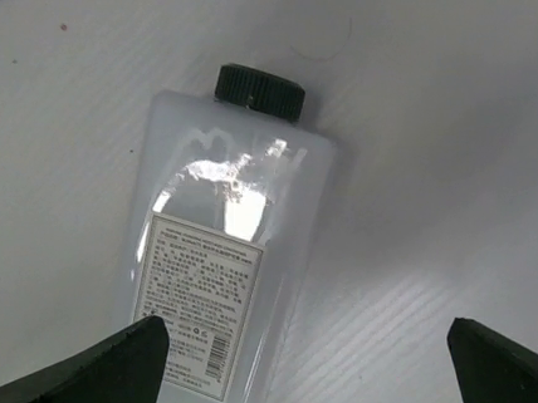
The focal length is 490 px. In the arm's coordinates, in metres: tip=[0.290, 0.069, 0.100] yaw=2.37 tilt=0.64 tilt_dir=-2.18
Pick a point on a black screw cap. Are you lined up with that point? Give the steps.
Black screw cap: pixel (259, 92)
Spot straight below the gripper: (337, 266)
Error right in the image: about -0.029 m
Error up in the image: about 0.077 m
Image right, in the arm's axes = (cos(yaw), sin(yaw)) = (cos(2.37), sin(2.37)) = (-0.717, 0.697)
Image up, in the arm's axes = (-sin(yaw), cos(yaw)) = (-0.697, -0.717)
Move = error right * image right + error up * image up = -0.029 * (-0.717, 0.697) + 0.077 * (-0.697, -0.717) = (-0.033, -0.075) m
New position = tip + move = (0.290, 0.069) + (-0.033, -0.075) = (0.257, -0.006) m
Distance to move = sqrt((-0.033)^2 + (-0.075)^2) = 0.082 m
Lined up (within 0.02 m)? 0.082 >= 0.02, so no
